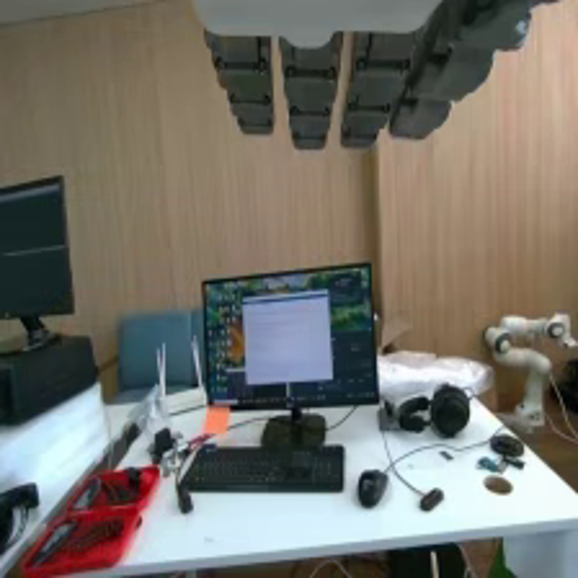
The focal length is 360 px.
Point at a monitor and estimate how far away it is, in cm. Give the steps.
Position in the image: (290, 339)
Edge pixels: (207, 356), (374, 344)
Span in pixels = √((374 − 207)² + (356 − 344)²) = 167 px
Actual span ≈ 52.3 cm
Distance from the camera = focal length × actual span / span in pixels = 360 × 52.3 / 167 = 112.7 cm
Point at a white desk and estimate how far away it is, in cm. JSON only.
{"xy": [277, 535], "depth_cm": 77.6}
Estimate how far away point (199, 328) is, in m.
2.531
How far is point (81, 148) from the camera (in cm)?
256.3
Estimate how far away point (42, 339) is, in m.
1.209
